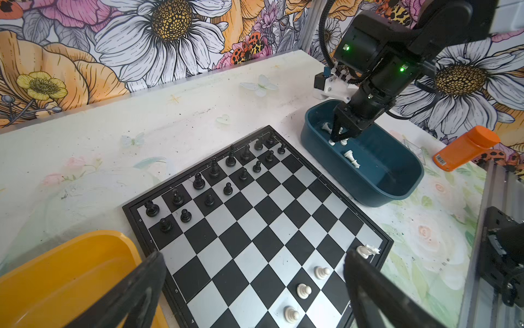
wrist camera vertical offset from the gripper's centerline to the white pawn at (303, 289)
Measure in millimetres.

174 down

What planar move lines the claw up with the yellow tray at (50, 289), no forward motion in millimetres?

237 to the left / 137 down

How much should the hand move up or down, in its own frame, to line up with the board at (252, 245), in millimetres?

146 down

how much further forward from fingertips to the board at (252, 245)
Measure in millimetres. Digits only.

132

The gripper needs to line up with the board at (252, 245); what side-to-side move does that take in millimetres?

3 to the left

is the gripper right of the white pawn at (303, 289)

No

